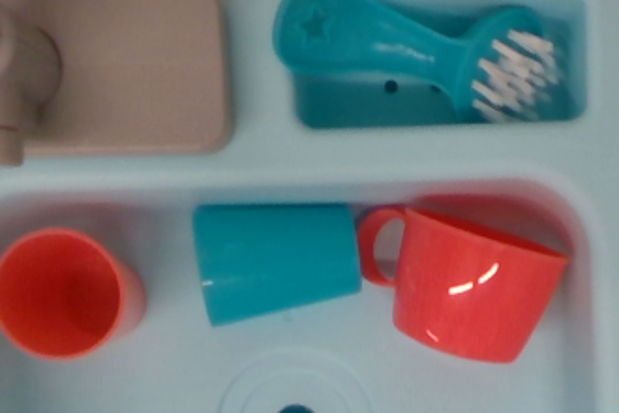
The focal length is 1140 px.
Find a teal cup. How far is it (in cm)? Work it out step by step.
Position in the image: (276, 261)
Edges: (199, 266), (355, 244)
Apparent size = sqrt((355 - 199)^2 + (266 - 244)^2) = 158 px
Physical size ≈ 5.3 cm
Distance = focal length * physical size / apparent size = 1140 * 5.3 / 158 = 38.2 cm
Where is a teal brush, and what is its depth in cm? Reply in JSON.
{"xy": [413, 47], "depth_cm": 36.2}
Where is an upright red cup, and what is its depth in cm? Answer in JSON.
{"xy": [60, 291], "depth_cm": 40.8}
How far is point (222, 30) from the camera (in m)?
0.339
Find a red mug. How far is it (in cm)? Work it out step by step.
Position in the image: (473, 280)
Edges: (433, 348), (470, 224)
Apparent size = sqrt((470 - 433)^2 + (348 - 224)^2) = 129 px
Physical size ≈ 4.4 cm
Distance = focal length * physical size / apparent size = 1140 * 4.4 / 129 = 38.9 cm
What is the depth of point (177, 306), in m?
0.416
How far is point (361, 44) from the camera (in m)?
0.358
